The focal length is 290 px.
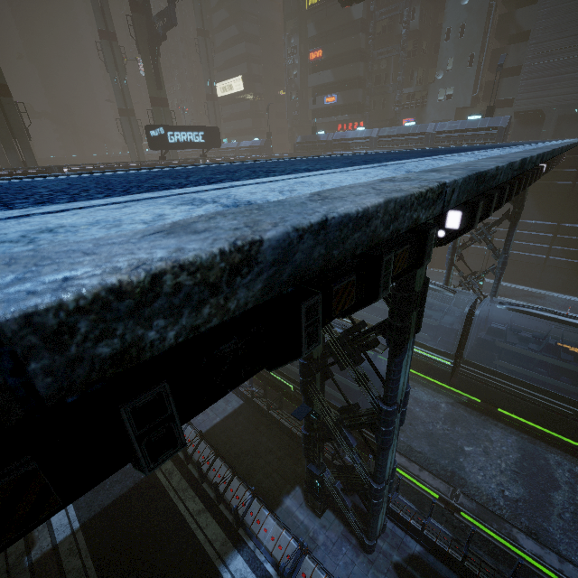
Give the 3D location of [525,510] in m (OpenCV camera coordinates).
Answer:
(9.41, 8.83, 11.52)

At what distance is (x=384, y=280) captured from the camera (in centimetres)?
326

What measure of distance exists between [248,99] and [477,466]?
219 ft

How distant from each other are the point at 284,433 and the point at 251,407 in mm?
2420

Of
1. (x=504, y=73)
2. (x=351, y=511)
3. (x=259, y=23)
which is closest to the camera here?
(x=351, y=511)

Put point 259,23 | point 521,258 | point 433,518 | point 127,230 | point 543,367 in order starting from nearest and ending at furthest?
point 127,230
point 433,518
point 543,367
point 521,258
point 259,23

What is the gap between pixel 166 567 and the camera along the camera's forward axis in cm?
959

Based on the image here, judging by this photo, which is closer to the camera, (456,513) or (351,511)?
(351,511)

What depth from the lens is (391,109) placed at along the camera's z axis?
40.7 m

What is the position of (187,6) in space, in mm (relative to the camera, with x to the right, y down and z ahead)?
(-24500, -68054, 69688)

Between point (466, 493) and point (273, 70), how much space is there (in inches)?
2796

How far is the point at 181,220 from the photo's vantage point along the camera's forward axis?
0.63m

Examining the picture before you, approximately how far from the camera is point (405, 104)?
4012 centimetres

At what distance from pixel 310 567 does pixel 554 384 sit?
493 inches

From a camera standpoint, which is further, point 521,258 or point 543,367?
point 521,258

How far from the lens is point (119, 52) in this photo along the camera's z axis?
40.8 m

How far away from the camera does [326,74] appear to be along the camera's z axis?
1665 inches

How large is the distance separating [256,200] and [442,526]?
1384 cm

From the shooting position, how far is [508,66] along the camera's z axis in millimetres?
32406

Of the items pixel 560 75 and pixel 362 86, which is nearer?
pixel 560 75

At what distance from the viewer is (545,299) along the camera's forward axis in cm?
2438

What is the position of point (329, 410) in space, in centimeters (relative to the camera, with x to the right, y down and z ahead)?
(121, 366, 871)

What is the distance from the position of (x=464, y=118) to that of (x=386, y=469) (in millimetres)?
46633
